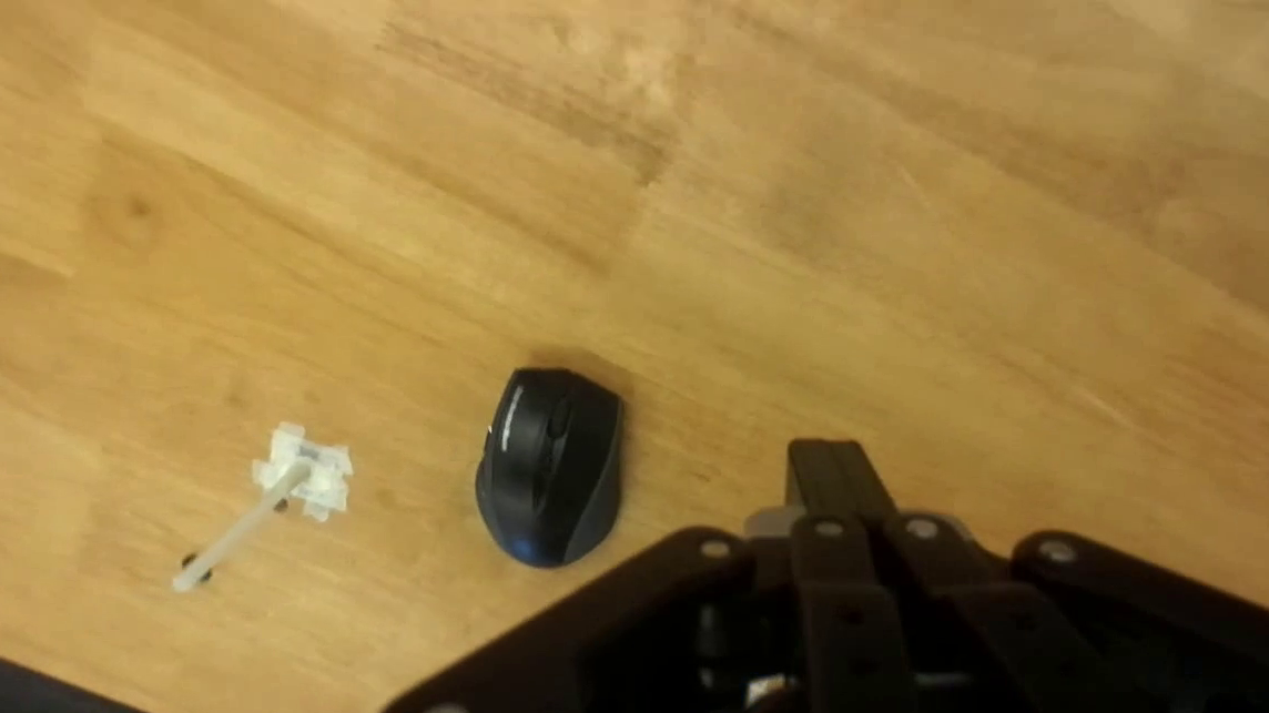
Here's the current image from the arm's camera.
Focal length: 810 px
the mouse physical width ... 67 mm
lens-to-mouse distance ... 378 mm
